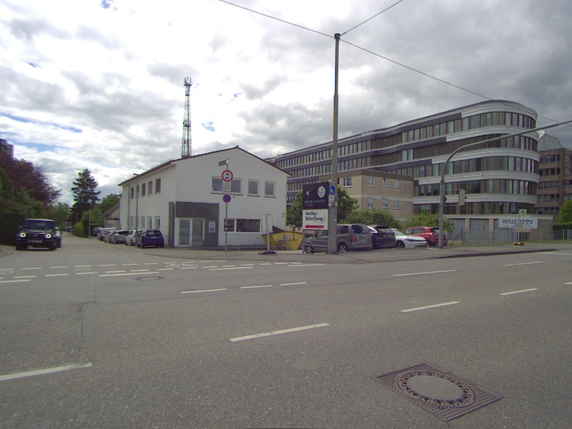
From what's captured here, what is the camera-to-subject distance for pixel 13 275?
30.3 ft

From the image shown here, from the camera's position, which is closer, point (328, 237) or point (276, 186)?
point (328, 237)

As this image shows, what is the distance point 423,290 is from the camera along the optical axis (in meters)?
7.62

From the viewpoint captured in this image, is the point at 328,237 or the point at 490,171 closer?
the point at 328,237

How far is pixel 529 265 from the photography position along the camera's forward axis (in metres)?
12.5

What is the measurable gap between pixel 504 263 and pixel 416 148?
58285 mm

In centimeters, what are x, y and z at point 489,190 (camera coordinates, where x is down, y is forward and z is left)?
(-369, 5624, -3246)

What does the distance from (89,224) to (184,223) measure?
173 ft

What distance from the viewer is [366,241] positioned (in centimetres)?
1828

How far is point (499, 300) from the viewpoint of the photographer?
6.57 metres

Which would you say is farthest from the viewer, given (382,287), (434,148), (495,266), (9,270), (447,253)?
(434,148)

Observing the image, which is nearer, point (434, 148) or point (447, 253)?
point (447, 253)

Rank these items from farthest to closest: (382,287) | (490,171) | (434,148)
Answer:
(434,148) → (490,171) → (382,287)

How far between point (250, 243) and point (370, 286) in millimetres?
24527

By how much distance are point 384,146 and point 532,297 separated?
70155 mm

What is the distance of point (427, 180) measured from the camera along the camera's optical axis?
6477 centimetres

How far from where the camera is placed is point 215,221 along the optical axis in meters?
30.0

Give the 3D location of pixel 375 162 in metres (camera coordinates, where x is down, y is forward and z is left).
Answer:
(-10.74, 75.68, -19.17)

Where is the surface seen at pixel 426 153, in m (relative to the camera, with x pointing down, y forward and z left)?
(-10.93, 65.60, -26.07)

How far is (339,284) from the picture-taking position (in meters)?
8.36

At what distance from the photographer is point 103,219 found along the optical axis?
72688mm

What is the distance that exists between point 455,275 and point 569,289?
8.74ft

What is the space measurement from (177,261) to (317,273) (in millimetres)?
5536
